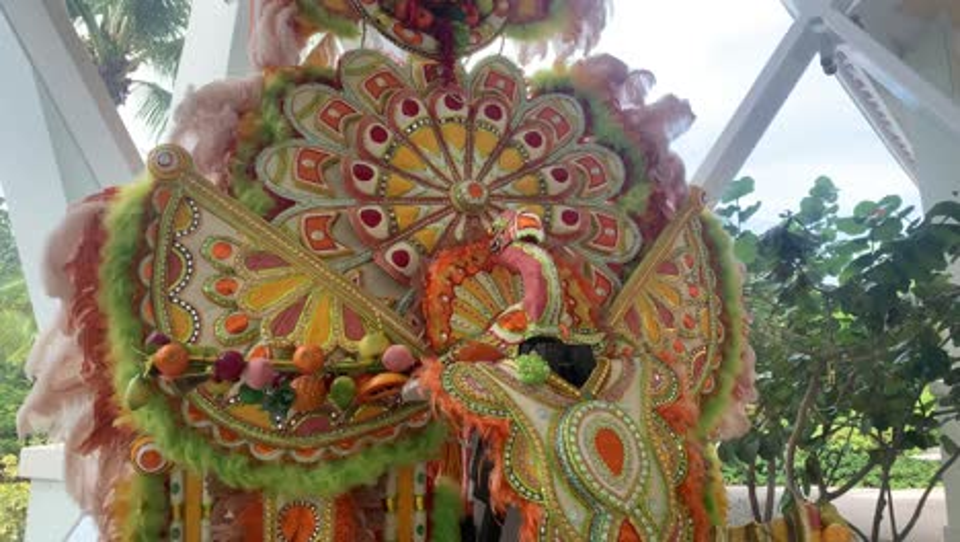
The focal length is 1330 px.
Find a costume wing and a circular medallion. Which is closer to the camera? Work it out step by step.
Costume wing: pixel (245, 276), depth ≈ 277.0 cm
Circular medallion: pixel (604, 454), depth ≈ 242.9 cm
Depths: 242.9 < 277.0
Closer to the camera: circular medallion
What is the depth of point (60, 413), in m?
2.71
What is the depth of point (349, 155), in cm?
299.5
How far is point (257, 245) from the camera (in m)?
2.80
